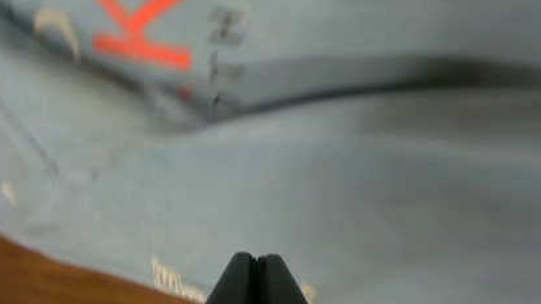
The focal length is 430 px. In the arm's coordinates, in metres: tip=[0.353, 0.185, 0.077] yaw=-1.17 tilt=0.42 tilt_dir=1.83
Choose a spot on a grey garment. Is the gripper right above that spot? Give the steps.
Grey garment: at (464, 207)
Spot straight below the gripper: (342, 138)
Gap right in the picture ≈ 0.047 m
Gap up in the picture ≈ -0.019 m
Picture right, in the arm's axes = (cos(yaw), sin(yaw)) = (cos(-1.17), sin(-1.17)) = (0.390, -0.921)
Picture up, in the arm's axes = (-sin(yaw), cos(yaw)) = (0.921, 0.390)
Move = gap right × picture right + gap up × picture up = 0.047 × (0.390, -0.921) + (-0.019) × (0.921, 0.390) = (0.001, -0.051) m
Goal = tip + move = (0.353, 0.185) + (0.001, -0.051) = (0.354, 0.134) m
Distance to move = √(0.001² + (-0.051)²) = 0.051 m
Lined up (within 0.02 m)? 0.051 ≥ 0.02, so no
